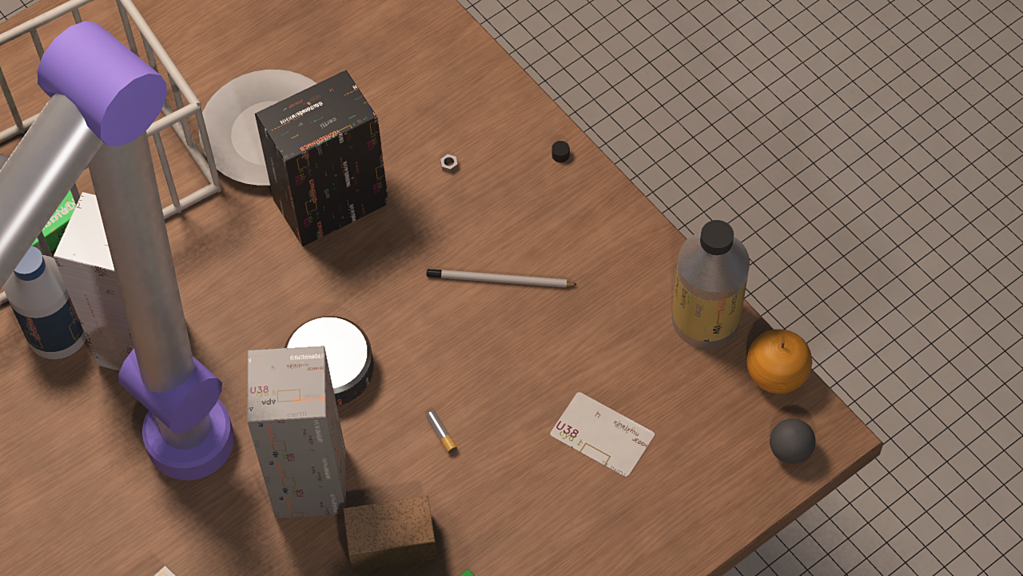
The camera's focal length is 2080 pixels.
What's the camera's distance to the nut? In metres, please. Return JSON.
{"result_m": 2.12}
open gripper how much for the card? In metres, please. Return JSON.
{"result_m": 0.05}
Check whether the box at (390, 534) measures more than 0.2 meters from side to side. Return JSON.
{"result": false}
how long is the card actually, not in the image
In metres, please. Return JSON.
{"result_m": 0.09}
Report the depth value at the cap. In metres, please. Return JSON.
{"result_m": 2.12}
